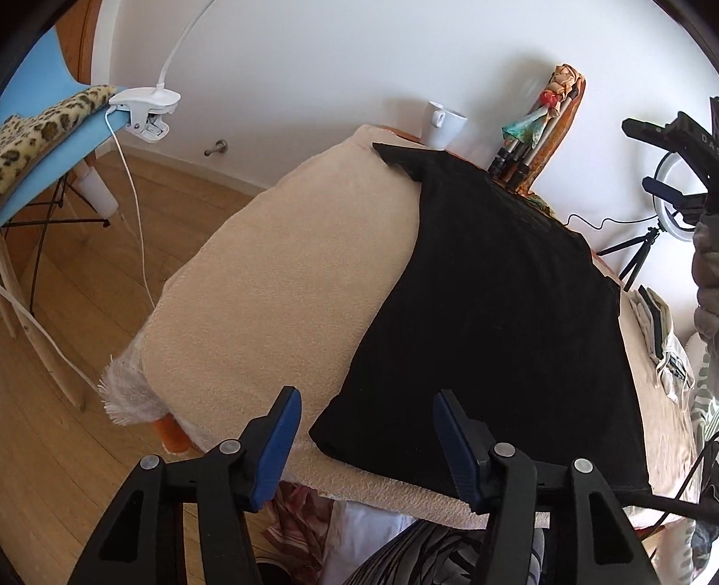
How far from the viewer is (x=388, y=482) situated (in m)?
0.130

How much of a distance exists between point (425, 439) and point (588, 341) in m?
0.266

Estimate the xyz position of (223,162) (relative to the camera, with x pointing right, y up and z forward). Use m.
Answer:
(-0.425, 0.416, 0.762)

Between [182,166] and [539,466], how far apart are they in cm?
112.1

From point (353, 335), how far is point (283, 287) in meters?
0.059

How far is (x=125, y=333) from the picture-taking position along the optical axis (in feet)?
1.514

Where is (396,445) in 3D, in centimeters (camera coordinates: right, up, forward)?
(2.0, -8.2, 13.9)

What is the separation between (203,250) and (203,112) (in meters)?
0.771

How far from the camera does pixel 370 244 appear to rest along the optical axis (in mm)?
248

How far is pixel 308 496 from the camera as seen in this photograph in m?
0.370

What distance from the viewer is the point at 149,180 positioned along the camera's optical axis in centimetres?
75.0

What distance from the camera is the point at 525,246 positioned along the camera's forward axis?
33.7 cm

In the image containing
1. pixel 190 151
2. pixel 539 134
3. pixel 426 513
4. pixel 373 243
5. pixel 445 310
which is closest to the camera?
pixel 426 513

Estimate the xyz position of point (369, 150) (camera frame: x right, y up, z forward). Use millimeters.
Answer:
(15, 216, 397)

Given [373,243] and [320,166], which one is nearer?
[373,243]

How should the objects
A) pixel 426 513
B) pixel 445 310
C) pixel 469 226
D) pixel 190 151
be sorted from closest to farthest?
pixel 426 513, pixel 445 310, pixel 469 226, pixel 190 151

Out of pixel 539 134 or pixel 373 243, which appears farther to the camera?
pixel 539 134

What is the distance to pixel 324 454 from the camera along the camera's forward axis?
0.434ft

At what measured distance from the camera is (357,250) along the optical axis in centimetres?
23.8

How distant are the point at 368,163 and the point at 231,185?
63.7 cm

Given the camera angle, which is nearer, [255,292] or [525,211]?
[255,292]

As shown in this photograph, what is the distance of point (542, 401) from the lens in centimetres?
18.6
